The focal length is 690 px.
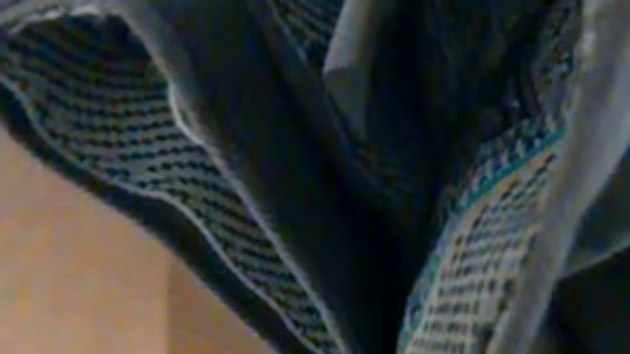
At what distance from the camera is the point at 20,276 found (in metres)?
0.387

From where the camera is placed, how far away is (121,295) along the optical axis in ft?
1.411

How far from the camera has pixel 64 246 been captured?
0.402 m

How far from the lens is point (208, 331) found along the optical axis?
1.440 feet

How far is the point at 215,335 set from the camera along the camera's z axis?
0.437 m

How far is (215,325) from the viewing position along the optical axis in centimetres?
43.6

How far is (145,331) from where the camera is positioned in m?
0.443

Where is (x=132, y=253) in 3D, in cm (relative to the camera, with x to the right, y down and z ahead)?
(-10.7, 4.6, 43.3)

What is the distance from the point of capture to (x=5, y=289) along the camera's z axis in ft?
1.255

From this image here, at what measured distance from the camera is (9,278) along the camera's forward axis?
0.383 meters

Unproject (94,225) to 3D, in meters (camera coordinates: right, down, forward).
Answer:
(-0.123, 0.028, 0.414)

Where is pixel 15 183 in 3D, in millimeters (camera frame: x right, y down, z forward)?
(-152, 3, 381)
